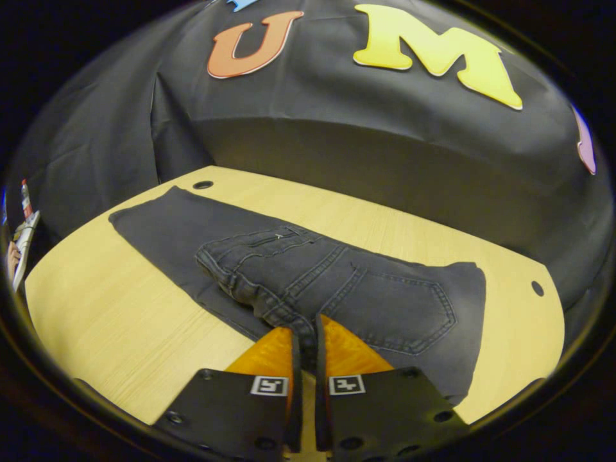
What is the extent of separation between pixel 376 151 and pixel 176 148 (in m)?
0.722

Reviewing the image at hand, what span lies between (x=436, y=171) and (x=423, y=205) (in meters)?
0.098

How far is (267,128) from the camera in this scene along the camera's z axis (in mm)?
445

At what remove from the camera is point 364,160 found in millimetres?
409

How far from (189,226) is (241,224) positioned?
0.322 feet

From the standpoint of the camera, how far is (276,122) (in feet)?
1.394

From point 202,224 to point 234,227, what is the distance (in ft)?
0.211

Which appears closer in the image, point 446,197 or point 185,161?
point 446,197

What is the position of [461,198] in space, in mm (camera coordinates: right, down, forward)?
(345, -85, 365)

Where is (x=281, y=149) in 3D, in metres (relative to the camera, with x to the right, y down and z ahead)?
(-0.066, -0.230, 0.476)

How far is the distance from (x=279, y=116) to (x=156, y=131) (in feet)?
1.876

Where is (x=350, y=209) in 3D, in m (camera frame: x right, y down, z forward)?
(0.091, -0.052, 0.430)

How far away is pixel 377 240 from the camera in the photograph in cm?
34.5

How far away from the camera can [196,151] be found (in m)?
0.631

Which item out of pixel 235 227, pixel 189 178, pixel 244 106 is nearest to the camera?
pixel 235 227

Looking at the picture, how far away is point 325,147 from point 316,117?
83 millimetres

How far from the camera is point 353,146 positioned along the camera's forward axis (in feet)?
1.301

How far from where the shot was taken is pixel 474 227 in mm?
389

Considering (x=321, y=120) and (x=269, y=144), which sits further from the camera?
(x=269, y=144)

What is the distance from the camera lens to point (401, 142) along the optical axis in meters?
0.348

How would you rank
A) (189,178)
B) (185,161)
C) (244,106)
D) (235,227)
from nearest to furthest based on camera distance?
1. (235,227)
2. (244,106)
3. (189,178)
4. (185,161)

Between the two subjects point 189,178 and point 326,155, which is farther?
point 189,178

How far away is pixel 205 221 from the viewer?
33.6cm
